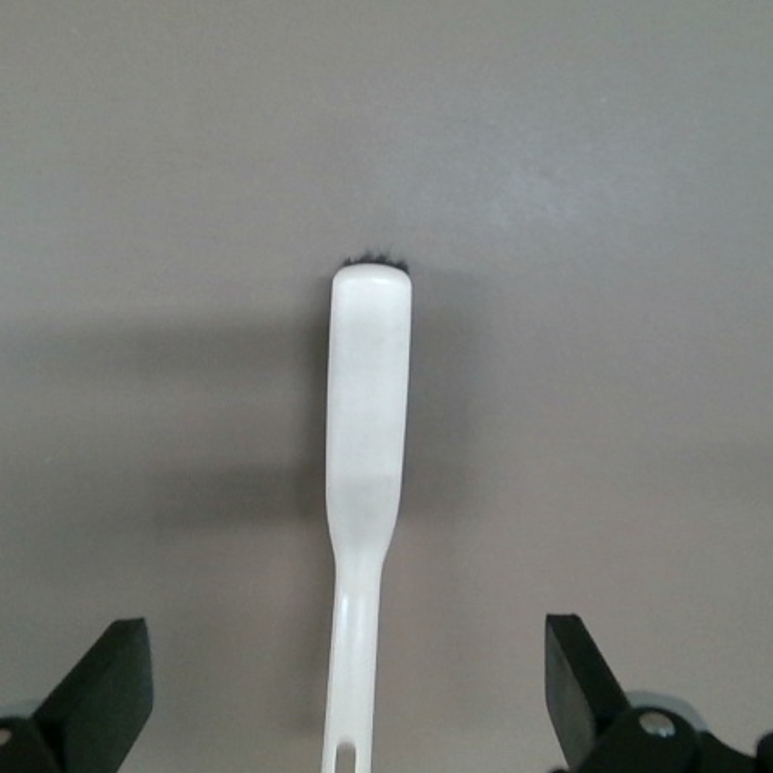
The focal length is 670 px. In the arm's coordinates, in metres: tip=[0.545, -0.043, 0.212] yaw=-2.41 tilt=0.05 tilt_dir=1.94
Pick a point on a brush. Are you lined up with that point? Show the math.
Brush: pixel (368, 434)
Where the gripper would land: (373, 451)
Offset right in the image ≈ -0.002 m
Offset up in the image ≈ 0.010 m
Image right, in the arm's axes = (cos(yaw), sin(yaw)) = (cos(-2.41), sin(-2.41)) = (-0.744, -0.668)
Image up, in the arm's axes = (-sin(yaw), cos(yaw)) = (0.668, -0.744)
Move = offset right × image right + offset up × image up = -0.002 × (-0.744, -0.668) + 0.010 × (0.668, -0.744) = (0.008, -0.006) m
Target = tip + move = (0.545, -0.043) + (0.008, -0.006) = (0.553, -0.049) m
Distance to move = √(0.008² + (-0.006)²) = 0.010 m
Lined up (within 0.02 m)? 0.010 < 0.02, so yes
